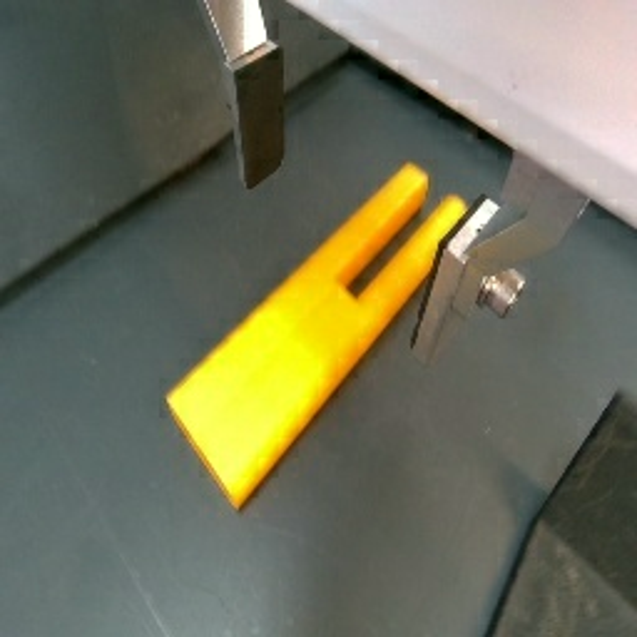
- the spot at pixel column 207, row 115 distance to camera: 22.2 cm
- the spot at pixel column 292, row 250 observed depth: 19.7 cm
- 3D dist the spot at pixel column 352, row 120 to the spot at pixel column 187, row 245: 12.5 cm
